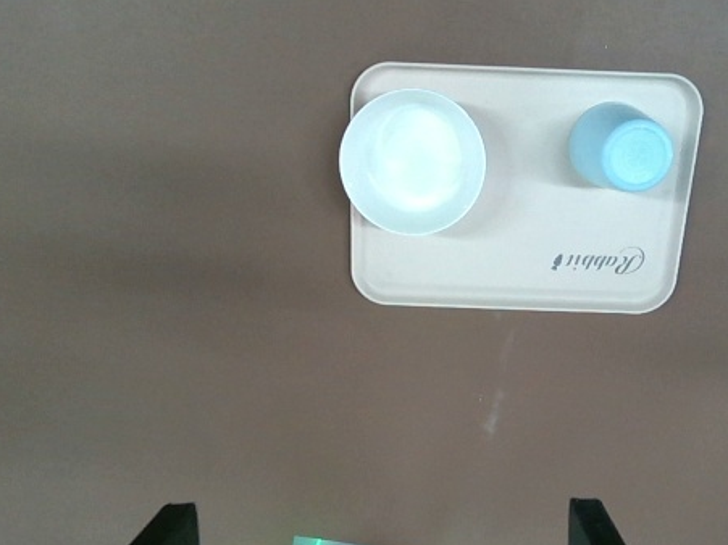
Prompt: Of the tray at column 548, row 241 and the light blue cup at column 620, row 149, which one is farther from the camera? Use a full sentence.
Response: For the light blue cup at column 620, row 149 versus the tray at column 548, row 241, the deeper object is the tray.

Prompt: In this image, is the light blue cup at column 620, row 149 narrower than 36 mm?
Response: nope

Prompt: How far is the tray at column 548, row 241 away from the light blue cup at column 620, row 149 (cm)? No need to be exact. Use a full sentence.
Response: The segment joining the tray at column 548, row 241 and the light blue cup at column 620, row 149 has a length of 14 cm.

